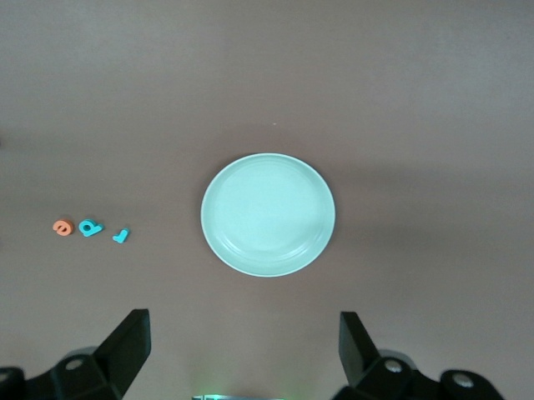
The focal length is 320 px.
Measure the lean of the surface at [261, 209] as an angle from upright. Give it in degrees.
90 degrees
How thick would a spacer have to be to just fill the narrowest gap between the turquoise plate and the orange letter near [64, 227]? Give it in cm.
20.7 centimeters
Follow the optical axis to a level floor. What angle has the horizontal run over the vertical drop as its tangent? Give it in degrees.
19 degrees
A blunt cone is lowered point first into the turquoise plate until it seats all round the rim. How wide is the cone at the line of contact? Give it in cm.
18.7 centimeters
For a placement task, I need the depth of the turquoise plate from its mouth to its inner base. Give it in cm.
2.0 centimeters
